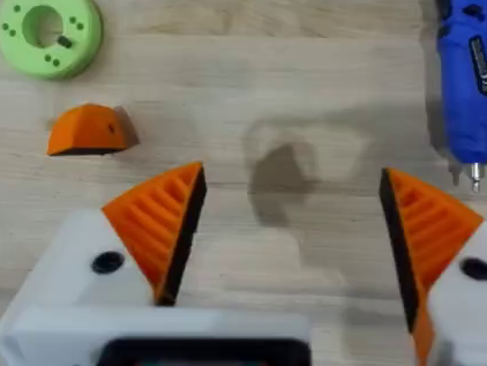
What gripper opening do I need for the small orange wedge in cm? 4.1 cm
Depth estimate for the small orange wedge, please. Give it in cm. 32.1 cm
